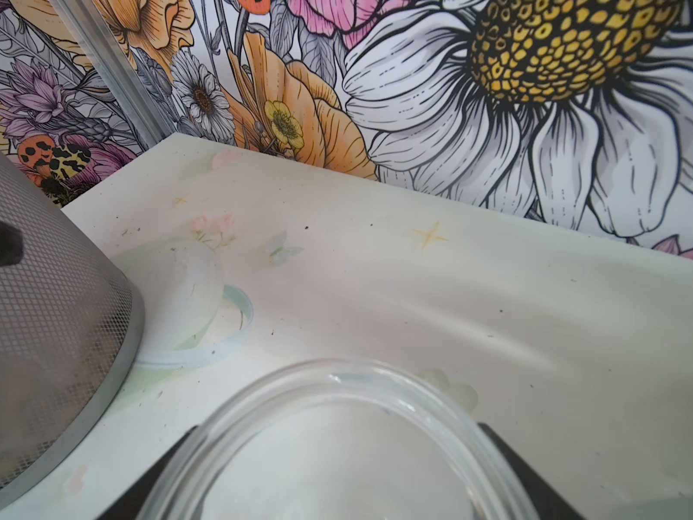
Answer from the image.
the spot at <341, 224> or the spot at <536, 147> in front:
the spot at <536, 147>
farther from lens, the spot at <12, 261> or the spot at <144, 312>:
the spot at <144, 312>
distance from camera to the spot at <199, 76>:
41.1 cm
